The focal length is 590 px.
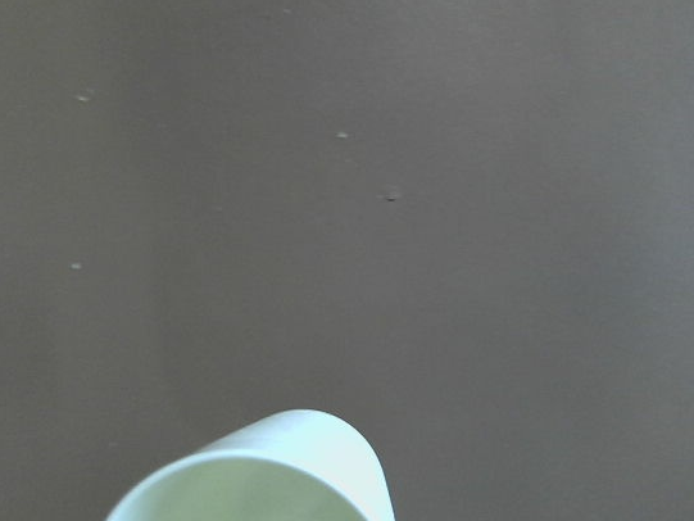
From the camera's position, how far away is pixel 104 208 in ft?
0.88

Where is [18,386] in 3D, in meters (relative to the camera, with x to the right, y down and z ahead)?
(-0.149, 0.057, 0.269)

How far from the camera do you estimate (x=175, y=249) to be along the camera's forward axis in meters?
0.26

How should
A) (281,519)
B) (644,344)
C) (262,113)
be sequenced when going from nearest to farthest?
(281,519)
(644,344)
(262,113)

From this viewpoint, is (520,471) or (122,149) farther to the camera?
(122,149)

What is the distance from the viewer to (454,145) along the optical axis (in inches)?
9.98

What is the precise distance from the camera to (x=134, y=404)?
0.26 metres

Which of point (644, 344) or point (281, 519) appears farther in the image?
point (644, 344)

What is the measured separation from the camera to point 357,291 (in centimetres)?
25.5

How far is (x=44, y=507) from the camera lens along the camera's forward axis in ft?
0.87

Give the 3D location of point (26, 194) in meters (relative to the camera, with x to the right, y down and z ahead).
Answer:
(-0.148, -0.030, 0.273)

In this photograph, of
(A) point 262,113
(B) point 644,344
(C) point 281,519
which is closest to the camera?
(C) point 281,519

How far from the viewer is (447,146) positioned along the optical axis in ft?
0.83

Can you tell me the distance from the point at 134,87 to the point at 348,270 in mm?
129

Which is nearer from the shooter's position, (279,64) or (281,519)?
(281,519)

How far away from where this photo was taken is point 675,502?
0.780 ft

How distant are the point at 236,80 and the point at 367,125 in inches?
2.47

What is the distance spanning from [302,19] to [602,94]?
13.3 cm

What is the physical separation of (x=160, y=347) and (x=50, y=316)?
0.05m

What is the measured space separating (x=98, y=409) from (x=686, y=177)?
0.27 meters

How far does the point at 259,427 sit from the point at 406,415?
0.06 metres

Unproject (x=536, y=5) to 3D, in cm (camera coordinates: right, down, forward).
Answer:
(8.1, -10.9, 25.3)

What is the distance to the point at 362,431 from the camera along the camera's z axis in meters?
0.25
